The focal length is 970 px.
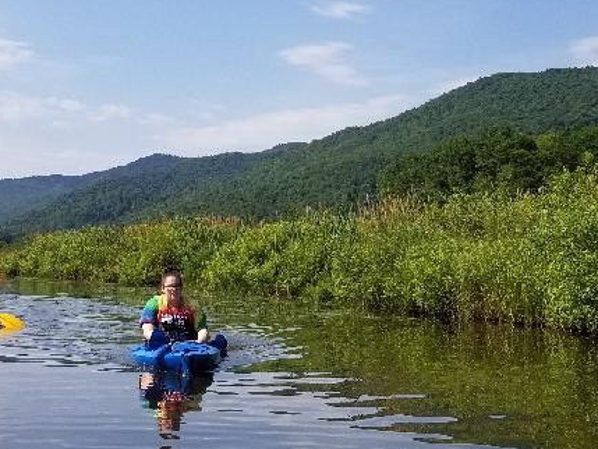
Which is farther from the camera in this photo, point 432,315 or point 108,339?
point 432,315

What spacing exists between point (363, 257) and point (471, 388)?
12352 millimetres

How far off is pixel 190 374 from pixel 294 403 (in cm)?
234

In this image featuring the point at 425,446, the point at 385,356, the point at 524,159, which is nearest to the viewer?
the point at 425,446

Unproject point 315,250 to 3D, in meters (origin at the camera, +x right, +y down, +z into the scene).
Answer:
(0.44, 0.67, 27.07)

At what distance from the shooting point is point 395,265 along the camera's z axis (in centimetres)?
2275

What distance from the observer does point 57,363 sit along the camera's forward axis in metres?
14.3

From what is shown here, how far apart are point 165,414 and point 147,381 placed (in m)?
2.39

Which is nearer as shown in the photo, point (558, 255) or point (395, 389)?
point (395, 389)

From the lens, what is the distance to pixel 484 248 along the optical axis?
19099mm

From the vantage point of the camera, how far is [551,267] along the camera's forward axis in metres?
16.3

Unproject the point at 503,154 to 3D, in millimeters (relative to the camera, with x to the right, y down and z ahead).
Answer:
(16260, -5690, 77940)

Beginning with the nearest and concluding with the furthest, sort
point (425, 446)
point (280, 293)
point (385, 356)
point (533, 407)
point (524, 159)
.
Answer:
point (425, 446) → point (533, 407) → point (385, 356) → point (280, 293) → point (524, 159)

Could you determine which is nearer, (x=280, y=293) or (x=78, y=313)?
(x=78, y=313)

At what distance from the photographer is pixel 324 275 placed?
26.2 metres

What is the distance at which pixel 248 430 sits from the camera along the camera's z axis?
9.45 meters

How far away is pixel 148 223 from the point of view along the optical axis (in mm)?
40569

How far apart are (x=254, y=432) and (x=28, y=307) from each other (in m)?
17.0

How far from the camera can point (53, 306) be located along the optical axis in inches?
1004

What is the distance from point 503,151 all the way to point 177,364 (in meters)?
68.2

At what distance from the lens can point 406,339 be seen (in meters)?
17.0

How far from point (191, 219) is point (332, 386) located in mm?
25684

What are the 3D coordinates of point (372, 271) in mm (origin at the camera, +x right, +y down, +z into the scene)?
(1725, 1061, 23302)
